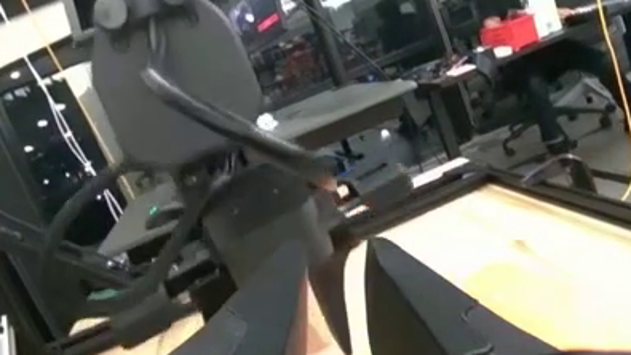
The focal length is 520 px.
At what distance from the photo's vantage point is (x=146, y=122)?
205 millimetres

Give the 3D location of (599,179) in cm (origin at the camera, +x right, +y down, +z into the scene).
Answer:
(145.7, 1.1, 274.6)

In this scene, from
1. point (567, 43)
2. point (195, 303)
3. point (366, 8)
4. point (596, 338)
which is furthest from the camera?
point (366, 8)

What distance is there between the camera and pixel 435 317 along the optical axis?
0.230 ft

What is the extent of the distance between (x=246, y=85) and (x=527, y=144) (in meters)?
3.758

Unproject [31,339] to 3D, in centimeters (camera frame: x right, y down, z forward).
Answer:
(-40.7, 23.2, 71.4)

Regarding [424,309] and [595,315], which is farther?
[595,315]

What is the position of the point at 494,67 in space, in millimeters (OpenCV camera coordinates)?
(808, -498, 2393)

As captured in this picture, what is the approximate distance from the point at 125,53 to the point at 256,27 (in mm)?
1073

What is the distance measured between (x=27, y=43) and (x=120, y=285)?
3.239 metres

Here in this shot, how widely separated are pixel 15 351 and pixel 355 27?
11.307 feet

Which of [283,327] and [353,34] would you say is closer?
[283,327]

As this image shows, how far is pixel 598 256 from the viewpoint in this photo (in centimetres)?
51.8

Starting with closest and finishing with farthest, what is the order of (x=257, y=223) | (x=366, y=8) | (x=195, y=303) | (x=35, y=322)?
(x=257, y=223), (x=195, y=303), (x=35, y=322), (x=366, y=8)

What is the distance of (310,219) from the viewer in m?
0.256

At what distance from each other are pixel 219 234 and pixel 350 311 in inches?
14.86

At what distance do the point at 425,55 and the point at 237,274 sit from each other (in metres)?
3.773

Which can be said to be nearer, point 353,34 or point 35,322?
point 35,322

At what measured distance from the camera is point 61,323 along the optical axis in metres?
0.780

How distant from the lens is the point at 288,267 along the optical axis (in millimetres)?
91

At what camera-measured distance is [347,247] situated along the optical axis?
0.308 meters

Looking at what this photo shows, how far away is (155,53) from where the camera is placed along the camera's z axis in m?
0.197

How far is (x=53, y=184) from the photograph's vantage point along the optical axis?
3.410 meters
